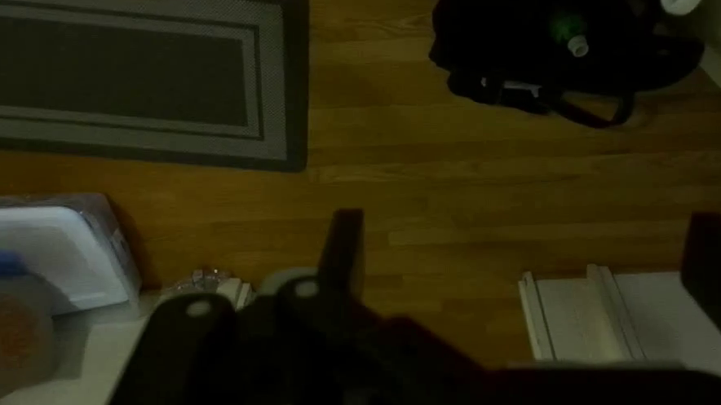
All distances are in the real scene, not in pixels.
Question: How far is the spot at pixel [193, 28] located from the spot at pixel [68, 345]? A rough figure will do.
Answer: 96 centimetres

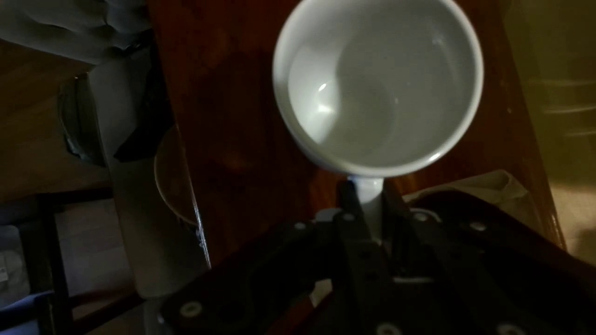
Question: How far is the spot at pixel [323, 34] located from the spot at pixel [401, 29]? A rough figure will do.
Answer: 4 centimetres

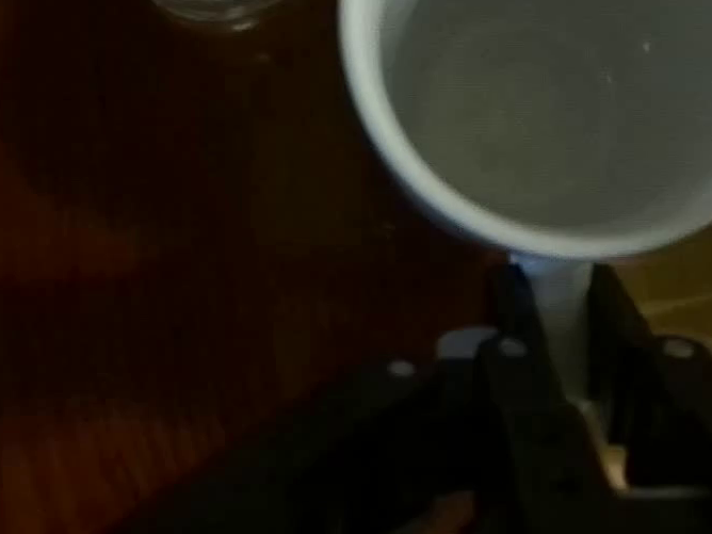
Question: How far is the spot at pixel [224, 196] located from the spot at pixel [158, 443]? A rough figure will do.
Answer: 9 centimetres

